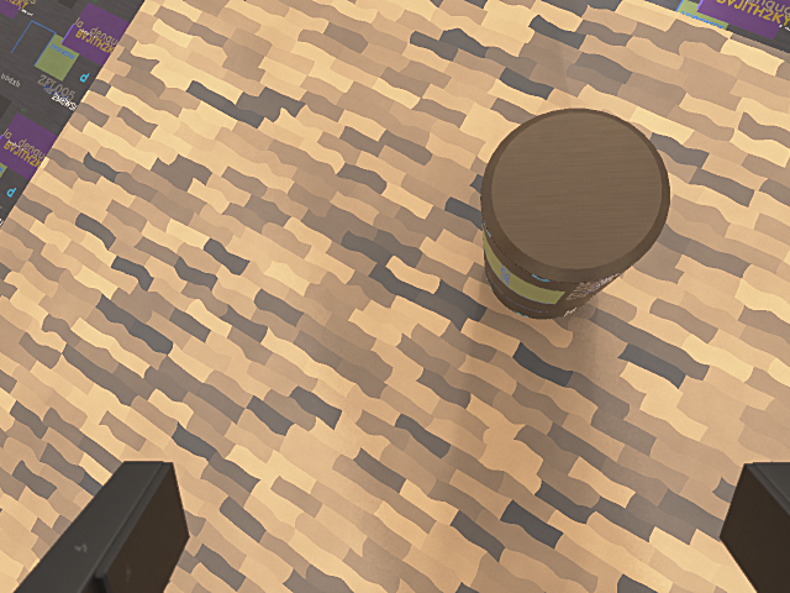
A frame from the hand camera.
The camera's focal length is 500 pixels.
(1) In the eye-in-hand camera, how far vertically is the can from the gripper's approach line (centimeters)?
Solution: Up: 3.1 centimeters
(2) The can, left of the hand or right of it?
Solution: Right
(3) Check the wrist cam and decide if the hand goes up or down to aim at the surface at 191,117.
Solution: Up
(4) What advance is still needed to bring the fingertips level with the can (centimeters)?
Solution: About 10.3 centimeters
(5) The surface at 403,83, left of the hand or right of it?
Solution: Left
